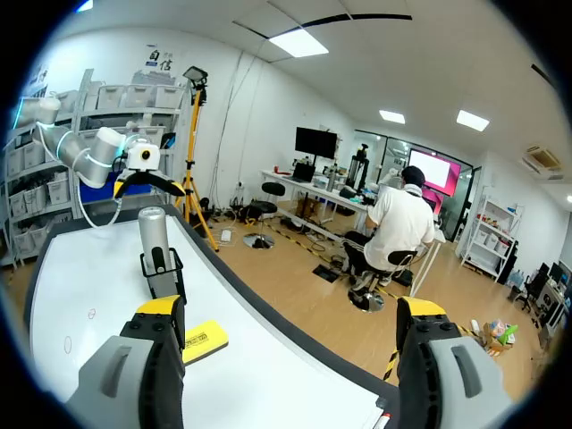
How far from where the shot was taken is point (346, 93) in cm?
322.6

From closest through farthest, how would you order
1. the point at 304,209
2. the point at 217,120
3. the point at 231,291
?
the point at 231,291 → the point at 217,120 → the point at 304,209

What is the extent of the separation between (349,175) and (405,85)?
2.380m

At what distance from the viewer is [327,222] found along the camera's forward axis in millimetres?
3515

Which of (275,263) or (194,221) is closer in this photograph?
(275,263)

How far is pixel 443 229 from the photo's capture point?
157.57 inches

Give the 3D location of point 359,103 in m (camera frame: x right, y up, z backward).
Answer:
(1.598, 2.665, -3.559)

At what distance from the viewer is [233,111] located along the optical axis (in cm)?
241.7

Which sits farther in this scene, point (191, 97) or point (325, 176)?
point (325, 176)

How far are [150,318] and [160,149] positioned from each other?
199.1 cm

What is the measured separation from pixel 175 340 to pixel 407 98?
3.928 metres

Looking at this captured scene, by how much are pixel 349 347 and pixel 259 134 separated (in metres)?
3.139

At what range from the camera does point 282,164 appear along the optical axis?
3.614 meters

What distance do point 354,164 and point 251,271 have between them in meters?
3.396

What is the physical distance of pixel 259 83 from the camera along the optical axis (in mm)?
2497

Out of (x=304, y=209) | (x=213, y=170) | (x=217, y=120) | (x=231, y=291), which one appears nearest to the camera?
(x=231, y=291)

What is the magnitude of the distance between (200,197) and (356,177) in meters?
3.256

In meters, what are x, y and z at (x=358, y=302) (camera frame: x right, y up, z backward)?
(0.611, -0.752, -1.492)

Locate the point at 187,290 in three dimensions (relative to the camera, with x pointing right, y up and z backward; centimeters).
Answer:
(-22.7, -15.9, -34.8)

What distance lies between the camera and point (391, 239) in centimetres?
119.3

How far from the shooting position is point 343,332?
117.8 centimetres

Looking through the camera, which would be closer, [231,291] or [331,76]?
[231,291]

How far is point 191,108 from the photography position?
6.274ft
